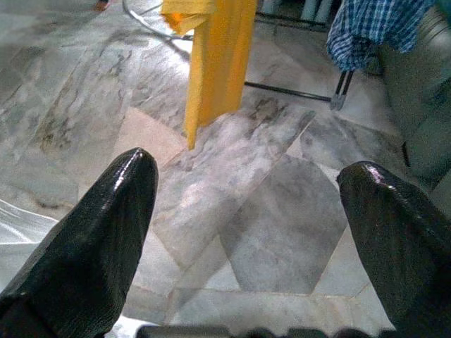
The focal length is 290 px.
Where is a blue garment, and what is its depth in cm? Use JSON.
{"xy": [365, 24], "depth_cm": 62.1}
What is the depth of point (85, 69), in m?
1.321
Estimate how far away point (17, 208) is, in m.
0.868
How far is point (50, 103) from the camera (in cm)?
115.6
